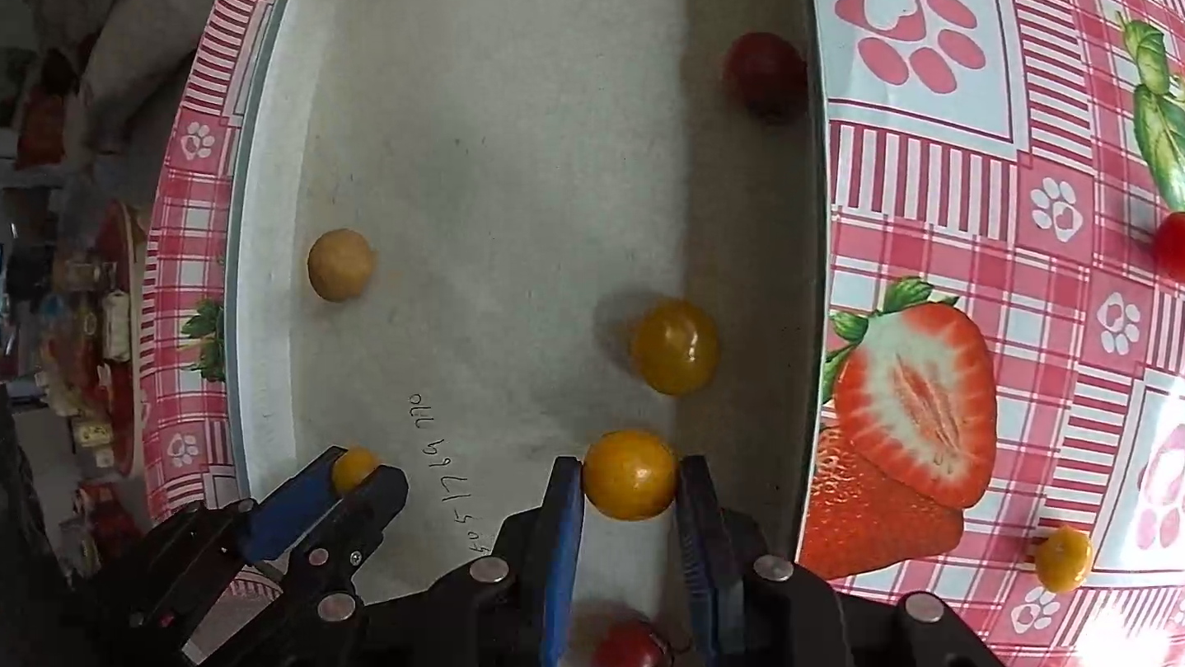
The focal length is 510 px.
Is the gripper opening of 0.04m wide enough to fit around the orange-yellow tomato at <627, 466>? yep
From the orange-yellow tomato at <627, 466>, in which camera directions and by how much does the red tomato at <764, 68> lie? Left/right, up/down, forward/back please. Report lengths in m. right 0.034m, up 0.097m and back 0.003m
